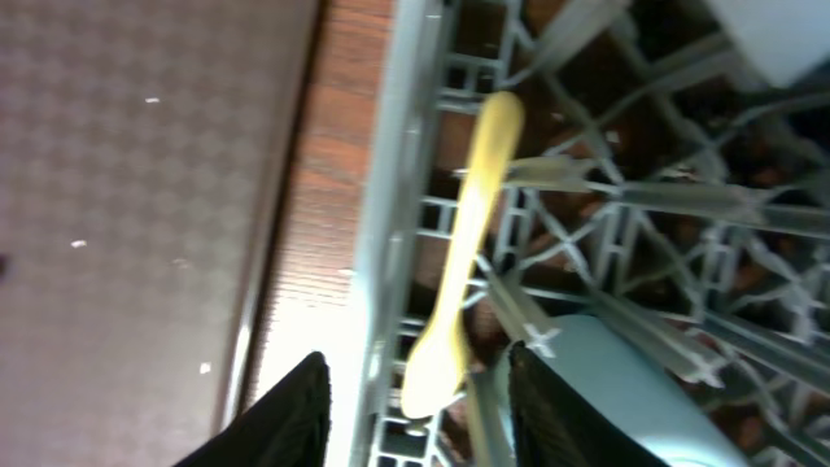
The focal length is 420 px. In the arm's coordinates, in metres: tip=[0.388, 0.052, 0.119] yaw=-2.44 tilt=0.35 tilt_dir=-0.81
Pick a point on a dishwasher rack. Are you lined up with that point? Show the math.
Dishwasher rack: at (733, 324)
Where the gripper would land: (417, 280)
Error right in the image ≈ 0.142 m
Error up in the image ≈ -0.013 m
Image right, in the arm's axes = (cos(yaw), sin(yaw)) = (cos(-2.44), sin(-2.44)) = (-0.764, -0.645)
Image up, in the arm's axes = (-sin(yaw), cos(yaw)) = (0.645, -0.764)
Move = error right × image right + error up × image up = 0.142 × (-0.764, -0.645) + (-0.013) × (0.645, -0.764) = (-0.117, -0.082) m
Goal = tip + move = (0.388, 0.052) + (-0.117, -0.082) = (0.271, -0.030) m
Distance to move = √((-0.117)² + (-0.082)²) = 0.143 m
Lined up (within 0.02 m)? 0.143 ≥ 0.02, so no
